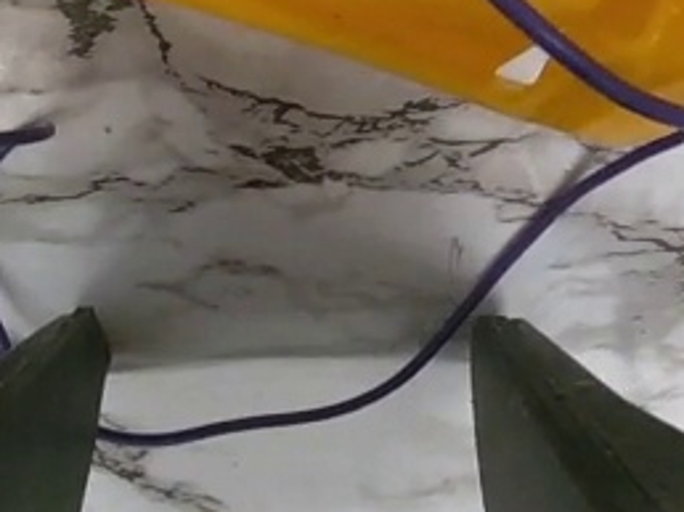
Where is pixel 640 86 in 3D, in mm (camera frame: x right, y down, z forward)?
(27, -15, 92)

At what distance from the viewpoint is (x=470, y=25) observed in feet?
0.306

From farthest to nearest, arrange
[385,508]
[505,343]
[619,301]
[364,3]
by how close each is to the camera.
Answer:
[385,508] → [619,301] → [505,343] → [364,3]

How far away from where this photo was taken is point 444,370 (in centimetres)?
15.7

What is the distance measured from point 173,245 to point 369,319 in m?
0.030

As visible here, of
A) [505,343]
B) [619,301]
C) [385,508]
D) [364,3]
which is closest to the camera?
[364,3]

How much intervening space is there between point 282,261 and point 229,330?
0.56 inches

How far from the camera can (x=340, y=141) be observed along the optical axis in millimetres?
137

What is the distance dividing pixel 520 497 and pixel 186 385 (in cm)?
7.9

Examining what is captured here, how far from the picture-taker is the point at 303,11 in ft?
0.303

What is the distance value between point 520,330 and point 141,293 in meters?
0.054

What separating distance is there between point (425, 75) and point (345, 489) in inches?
3.54

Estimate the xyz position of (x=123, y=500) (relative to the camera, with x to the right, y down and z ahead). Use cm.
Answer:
(-3.5, 3.9, 16.9)

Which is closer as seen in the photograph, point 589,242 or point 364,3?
point 364,3

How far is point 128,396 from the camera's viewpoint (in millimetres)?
132

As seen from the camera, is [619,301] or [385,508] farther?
[385,508]

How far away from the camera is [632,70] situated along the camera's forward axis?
94mm

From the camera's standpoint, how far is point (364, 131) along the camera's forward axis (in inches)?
5.37

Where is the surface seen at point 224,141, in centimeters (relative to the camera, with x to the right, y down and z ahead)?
(-1.6, -1.5, 13.7)

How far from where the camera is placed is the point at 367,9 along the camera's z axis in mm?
92

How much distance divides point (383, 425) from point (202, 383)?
2.9 centimetres

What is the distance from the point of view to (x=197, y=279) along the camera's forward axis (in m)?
0.148

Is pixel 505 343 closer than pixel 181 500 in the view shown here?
Yes
